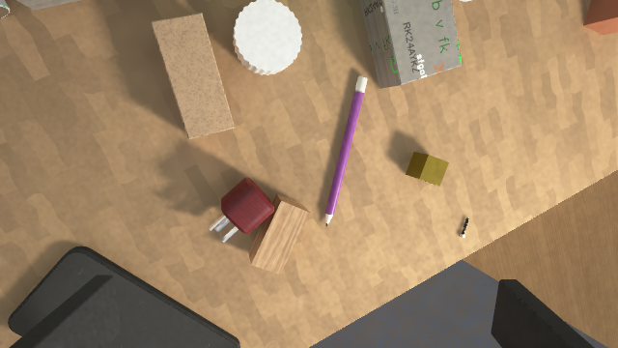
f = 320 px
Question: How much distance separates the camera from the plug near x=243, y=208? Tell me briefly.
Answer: Its depth is about 8.6 in.

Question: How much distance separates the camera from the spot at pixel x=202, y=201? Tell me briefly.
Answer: Somewhere near 9.7 in.

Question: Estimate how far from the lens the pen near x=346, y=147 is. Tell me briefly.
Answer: The camera is 10.2 in from the pen near x=346, y=147.

